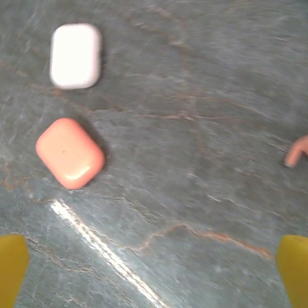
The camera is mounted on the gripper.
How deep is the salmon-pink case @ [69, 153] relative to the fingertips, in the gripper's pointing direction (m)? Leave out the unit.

0.122

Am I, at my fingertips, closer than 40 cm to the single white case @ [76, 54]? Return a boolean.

True

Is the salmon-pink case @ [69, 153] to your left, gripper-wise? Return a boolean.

True

